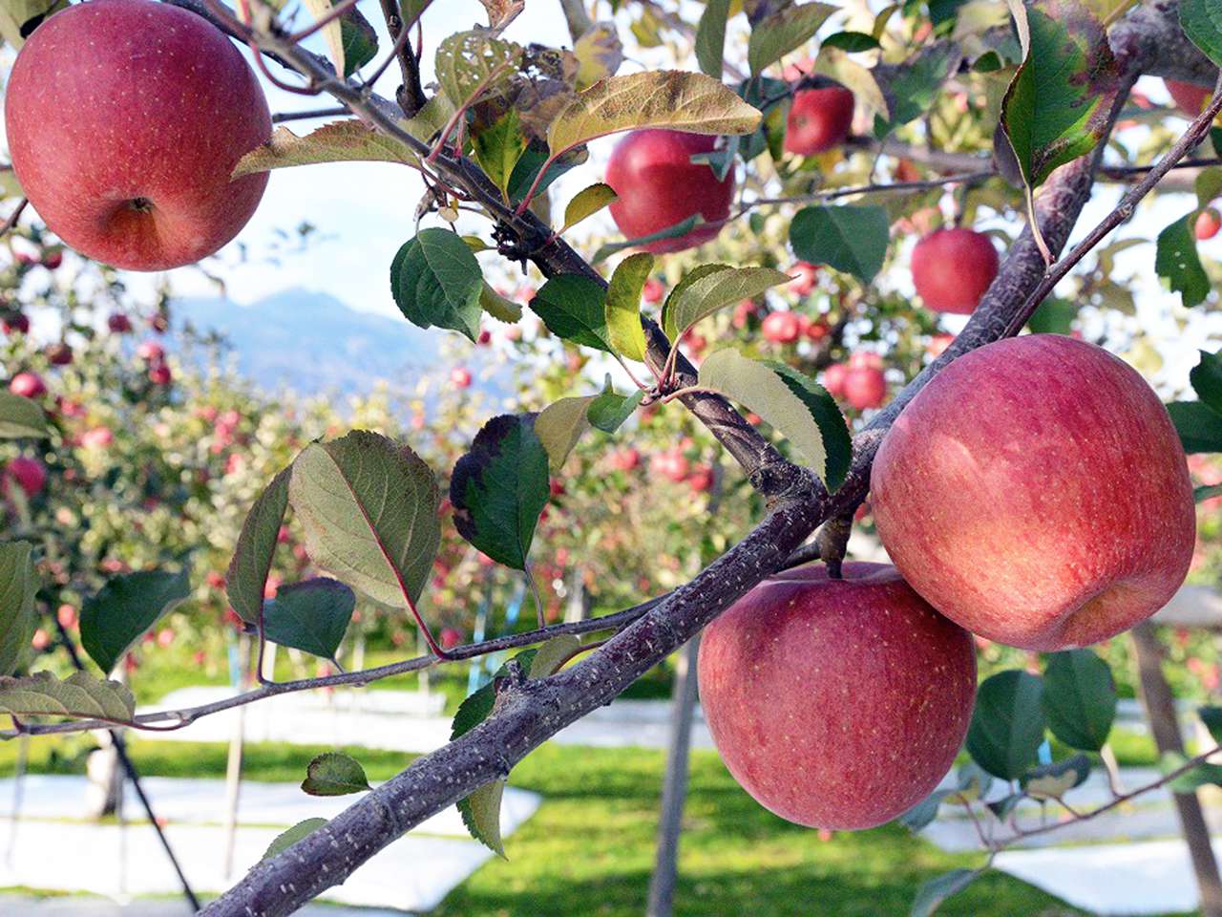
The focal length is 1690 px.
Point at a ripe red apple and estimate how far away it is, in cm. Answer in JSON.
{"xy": [1037, 496], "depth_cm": 49.1}
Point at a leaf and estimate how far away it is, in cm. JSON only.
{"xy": [650, 109], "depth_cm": 47.2}
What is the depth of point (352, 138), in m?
0.45
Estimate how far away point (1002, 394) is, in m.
0.50
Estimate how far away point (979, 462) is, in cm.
49.3
